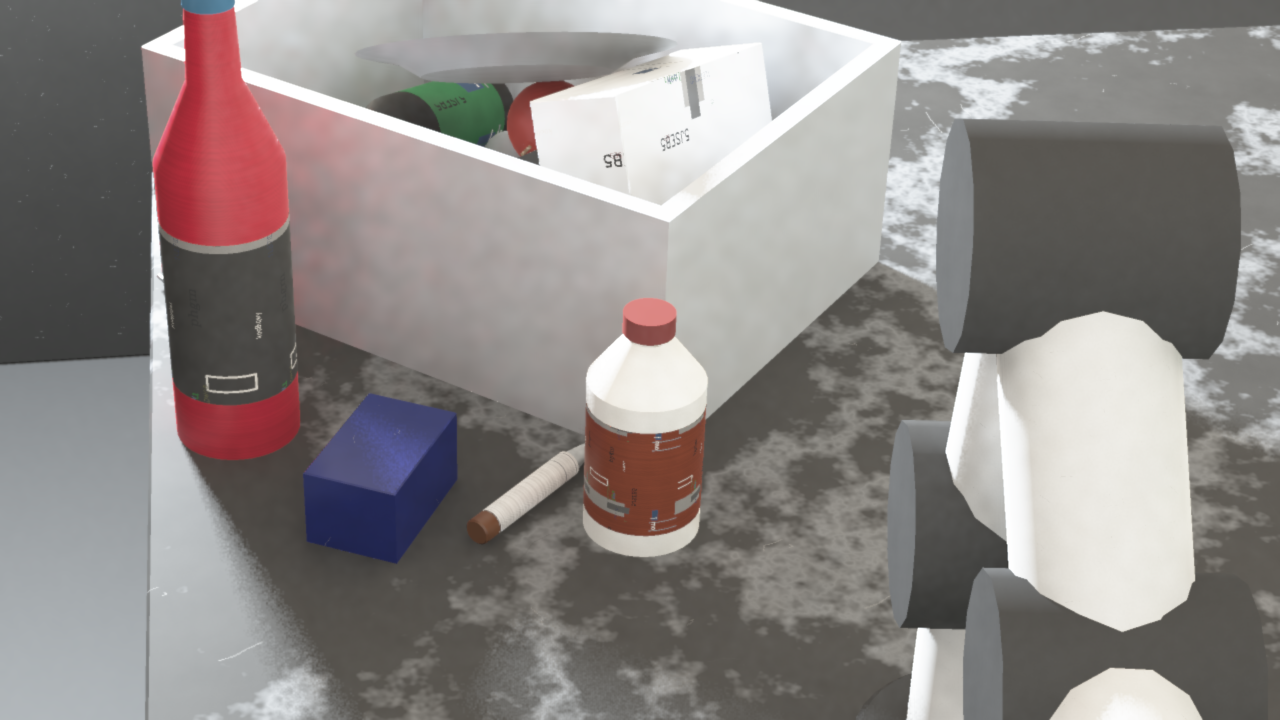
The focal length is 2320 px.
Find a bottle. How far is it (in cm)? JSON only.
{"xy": [226, 253], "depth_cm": 133.8}
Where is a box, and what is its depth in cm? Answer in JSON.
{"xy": [381, 477], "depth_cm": 132.0}
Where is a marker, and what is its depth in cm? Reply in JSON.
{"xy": [525, 495], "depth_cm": 137.0}
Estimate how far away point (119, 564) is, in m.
2.679
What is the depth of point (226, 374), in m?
1.382
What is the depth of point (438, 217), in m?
1.433
